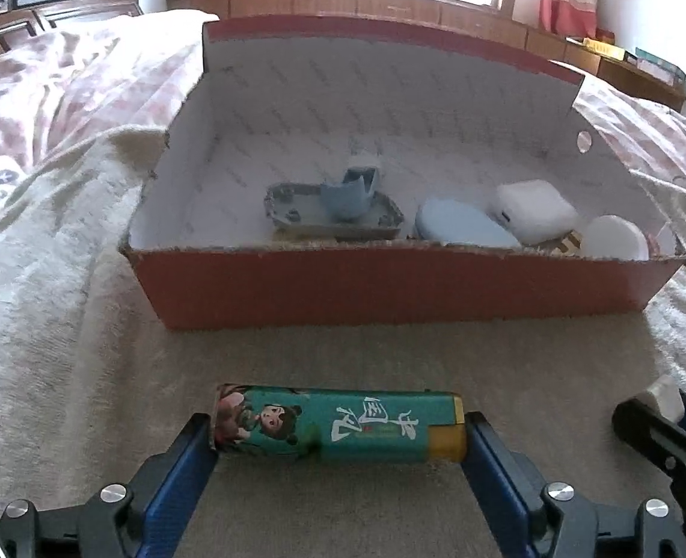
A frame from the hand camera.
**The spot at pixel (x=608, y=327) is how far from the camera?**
About 6.6 inches.

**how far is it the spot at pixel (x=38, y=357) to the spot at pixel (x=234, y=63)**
About 7.9 inches.

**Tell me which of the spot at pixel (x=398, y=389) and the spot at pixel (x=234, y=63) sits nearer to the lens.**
The spot at pixel (x=398, y=389).

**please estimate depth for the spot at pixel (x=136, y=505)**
About 2.4 inches.

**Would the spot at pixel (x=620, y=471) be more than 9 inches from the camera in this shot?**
No.

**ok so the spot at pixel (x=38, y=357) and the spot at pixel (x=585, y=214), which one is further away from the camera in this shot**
The spot at pixel (x=585, y=214).

